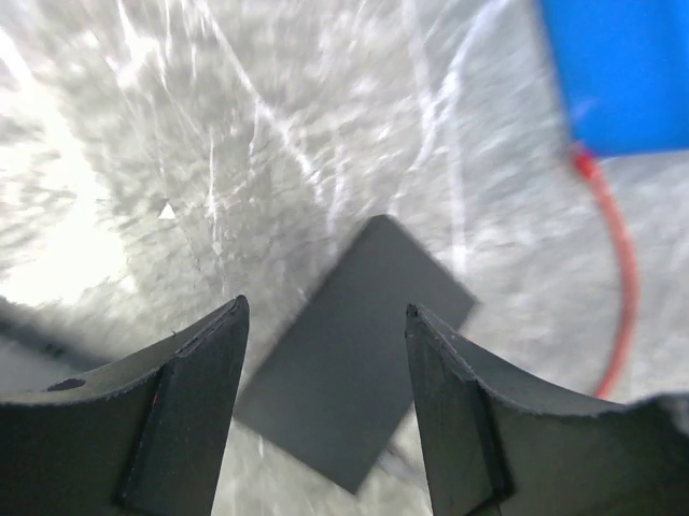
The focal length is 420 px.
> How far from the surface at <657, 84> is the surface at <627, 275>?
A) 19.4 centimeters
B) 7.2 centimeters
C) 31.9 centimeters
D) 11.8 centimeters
A
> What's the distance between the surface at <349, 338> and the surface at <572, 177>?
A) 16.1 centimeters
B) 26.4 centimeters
B
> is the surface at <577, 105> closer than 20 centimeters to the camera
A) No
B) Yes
A
